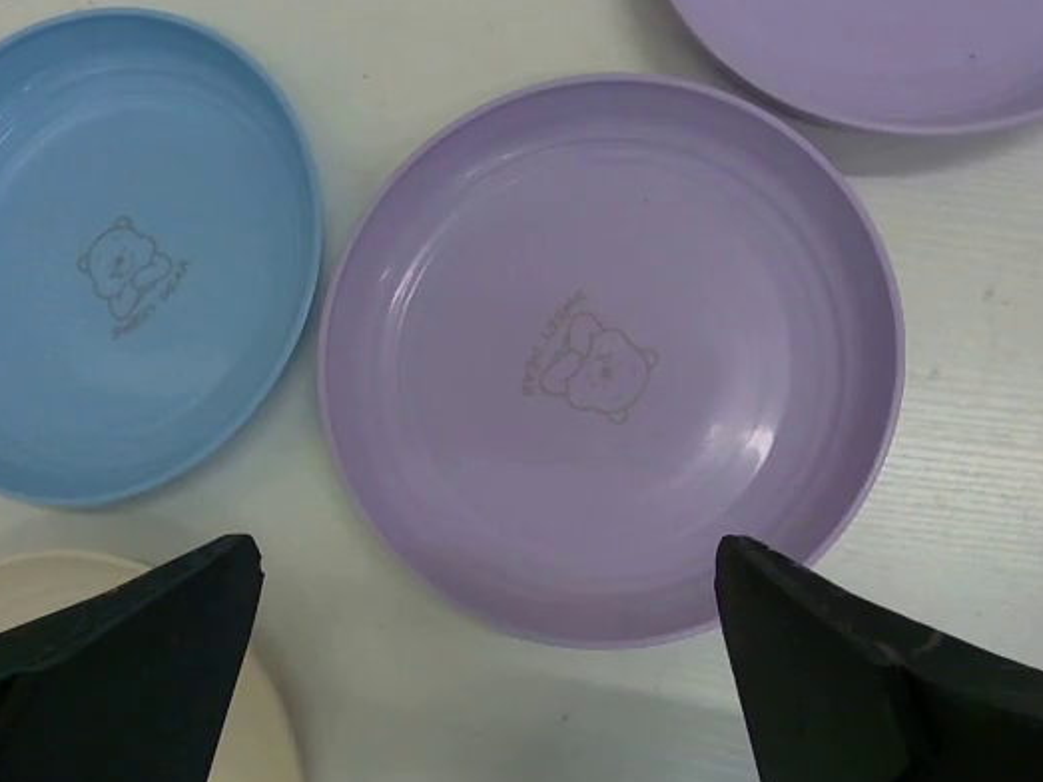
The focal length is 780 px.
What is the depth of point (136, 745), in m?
0.10
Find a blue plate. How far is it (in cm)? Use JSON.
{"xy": [104, 202], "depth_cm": 32.5}
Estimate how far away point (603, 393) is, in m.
0.29
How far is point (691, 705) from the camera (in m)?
0.28
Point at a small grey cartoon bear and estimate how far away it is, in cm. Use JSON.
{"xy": [126, 266], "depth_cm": 32.1}
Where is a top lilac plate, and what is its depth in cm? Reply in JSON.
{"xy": [902, 56], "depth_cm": 27.9}
